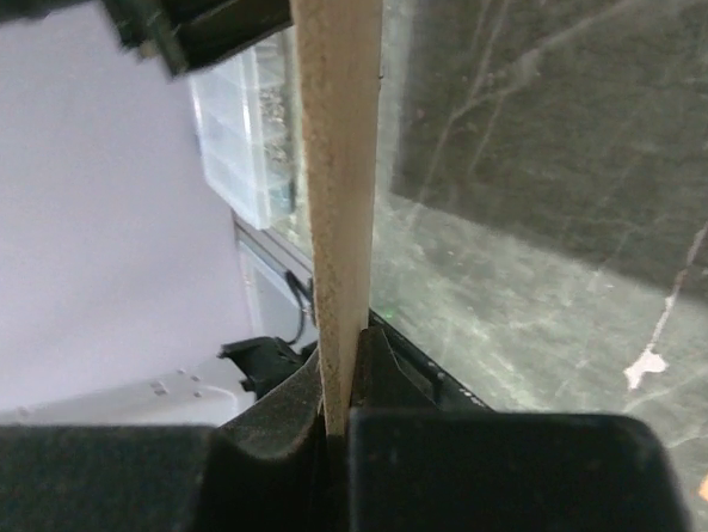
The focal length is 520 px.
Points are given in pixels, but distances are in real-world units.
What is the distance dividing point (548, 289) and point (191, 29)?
24.4 centimetres

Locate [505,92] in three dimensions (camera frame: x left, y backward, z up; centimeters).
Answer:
(-8.6, -28.9, 9.8)

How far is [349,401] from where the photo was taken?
0.089 m

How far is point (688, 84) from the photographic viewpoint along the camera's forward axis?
212mm

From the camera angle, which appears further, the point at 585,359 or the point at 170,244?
the point at 170,244

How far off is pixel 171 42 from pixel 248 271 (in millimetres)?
527

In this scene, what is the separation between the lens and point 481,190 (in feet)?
1.086

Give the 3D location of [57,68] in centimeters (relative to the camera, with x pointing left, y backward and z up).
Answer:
(28.5, -51.0, 19.0)

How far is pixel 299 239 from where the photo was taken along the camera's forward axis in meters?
0.586

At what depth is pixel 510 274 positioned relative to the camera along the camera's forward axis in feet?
1.110

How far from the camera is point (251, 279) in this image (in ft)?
2.489

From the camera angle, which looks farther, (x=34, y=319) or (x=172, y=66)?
(x=34, y=319)

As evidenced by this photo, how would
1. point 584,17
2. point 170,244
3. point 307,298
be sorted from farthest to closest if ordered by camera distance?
point 170,244 → point 307,298 → point 584,17

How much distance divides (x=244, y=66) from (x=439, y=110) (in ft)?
0.668

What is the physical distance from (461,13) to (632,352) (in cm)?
21.6

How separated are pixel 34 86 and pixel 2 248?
175mm

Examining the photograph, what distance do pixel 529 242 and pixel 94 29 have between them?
0.460m

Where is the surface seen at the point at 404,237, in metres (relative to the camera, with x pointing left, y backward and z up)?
(-0.041, -0.422, 0.023)

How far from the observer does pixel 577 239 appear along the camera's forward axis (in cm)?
28.5

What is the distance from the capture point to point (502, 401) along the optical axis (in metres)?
0.399

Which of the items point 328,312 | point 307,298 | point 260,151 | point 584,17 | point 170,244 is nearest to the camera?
point 328,312

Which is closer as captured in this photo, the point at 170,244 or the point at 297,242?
the point at 297,242

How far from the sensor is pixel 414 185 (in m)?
0.385
